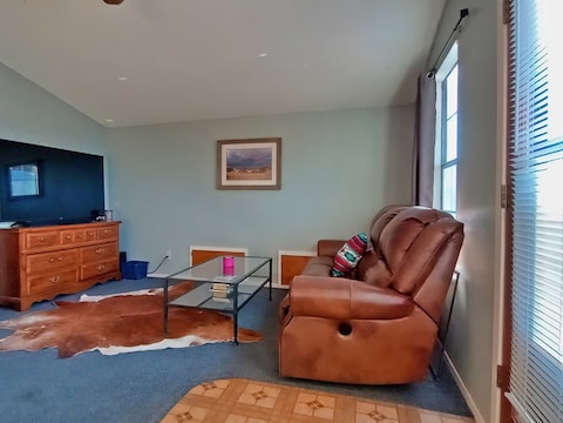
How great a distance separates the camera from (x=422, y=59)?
3370 mm

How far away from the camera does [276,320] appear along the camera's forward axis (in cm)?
329

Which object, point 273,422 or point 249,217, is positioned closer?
point 273,422

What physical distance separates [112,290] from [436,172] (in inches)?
141

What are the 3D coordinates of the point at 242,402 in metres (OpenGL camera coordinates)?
(-0.21, -1.01, -1.96)

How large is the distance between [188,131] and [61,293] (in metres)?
2.46

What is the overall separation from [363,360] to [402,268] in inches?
21.2

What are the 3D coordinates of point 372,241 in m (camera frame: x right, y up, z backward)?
(0.75, -0.25, -3.21)

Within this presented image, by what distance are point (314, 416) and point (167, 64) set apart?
3185mm

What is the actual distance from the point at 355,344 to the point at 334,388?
32 centimetres

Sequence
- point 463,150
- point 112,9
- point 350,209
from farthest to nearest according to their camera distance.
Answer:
point 350,209 > point 112,9 > point 463,150

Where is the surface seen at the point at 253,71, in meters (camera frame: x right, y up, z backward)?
(-0.28, 1.36, -3.61)

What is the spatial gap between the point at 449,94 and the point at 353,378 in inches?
91.3

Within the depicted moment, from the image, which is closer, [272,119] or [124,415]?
[124,415]

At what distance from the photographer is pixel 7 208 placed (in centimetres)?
346

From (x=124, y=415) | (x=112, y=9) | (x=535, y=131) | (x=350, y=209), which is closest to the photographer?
(x=535, y=131)

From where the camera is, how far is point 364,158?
4380 mm

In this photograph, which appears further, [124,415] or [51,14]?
[51,14]

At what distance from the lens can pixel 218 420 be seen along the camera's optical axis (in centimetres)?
179

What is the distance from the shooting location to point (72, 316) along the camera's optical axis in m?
3.18

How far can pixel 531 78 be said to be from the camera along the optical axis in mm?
1458

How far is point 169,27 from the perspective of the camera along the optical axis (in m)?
2.96

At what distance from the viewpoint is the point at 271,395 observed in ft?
6.70
